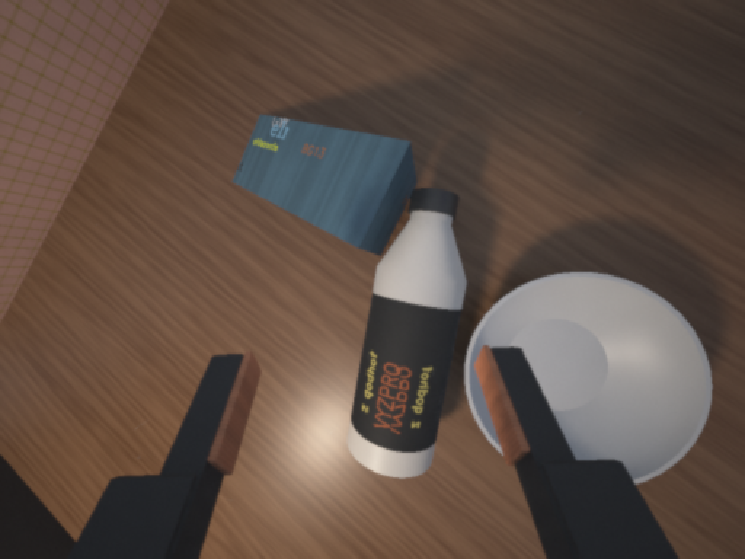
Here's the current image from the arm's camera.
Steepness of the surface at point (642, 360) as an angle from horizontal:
39 degrees
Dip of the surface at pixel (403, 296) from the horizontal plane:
13 degrees
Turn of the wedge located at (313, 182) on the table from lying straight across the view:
27 degrees
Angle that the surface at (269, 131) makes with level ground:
25 degrees
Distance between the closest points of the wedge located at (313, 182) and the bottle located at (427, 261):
0.2 inches
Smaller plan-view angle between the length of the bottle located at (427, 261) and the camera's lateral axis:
80 degrees
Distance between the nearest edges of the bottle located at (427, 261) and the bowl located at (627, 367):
0.3 inches
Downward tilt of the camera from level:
78 degrees
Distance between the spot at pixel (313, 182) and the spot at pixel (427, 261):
3.5 inches
